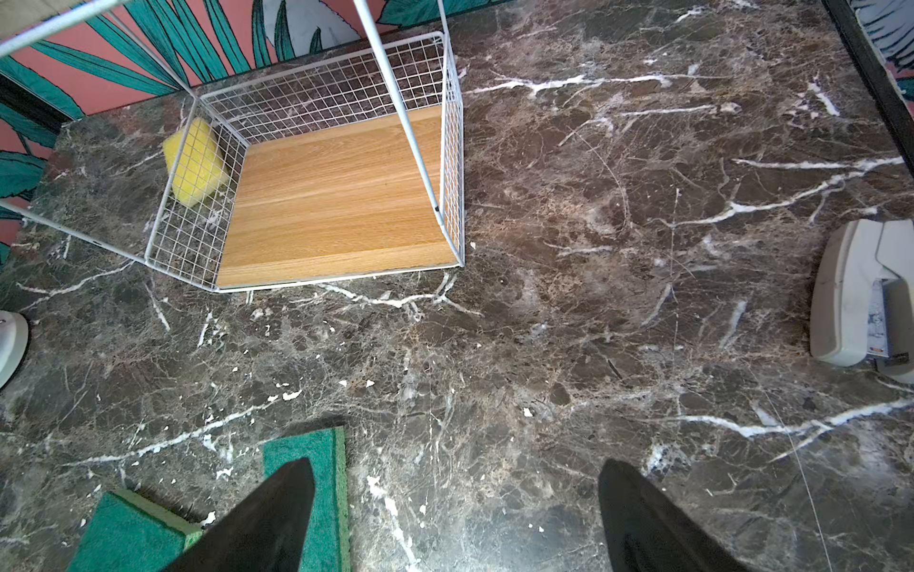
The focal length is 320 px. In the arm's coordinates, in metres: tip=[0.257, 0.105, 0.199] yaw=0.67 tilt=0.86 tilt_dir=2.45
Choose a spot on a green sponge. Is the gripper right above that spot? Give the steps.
Green sponge: at (322, 445)
Where the gripper would land: (509, 444)
Error right in the picture ~ -0.163 m
Error up in the picture ~ -0.002 m
Picture right, in the arm's axes = (cos(yaw), sin(yaw)) = (cos(0.67), sin(0.67)) = (0.784, 0.621)
Picture up, in the arm's axes = (-sin(yaw), cos(yaw)) = (-0.621, 0.784)
Move = error right * picture right + error up * picture up = -0.163 * (0.784, 0.621) + (-0.002) * (-0.621, 0.784) = (-0.127, -0.103) m
Target = tip + move = (0.257, 0.105) + (-0.127, -0.103) = (0.130, 0.002) m
Distance to move = sqrt((-0.127)**2 + (-0.103)**2) = 0.164 m
Lined up (within 0.02 m)? 0.164 >= 0.02, so no
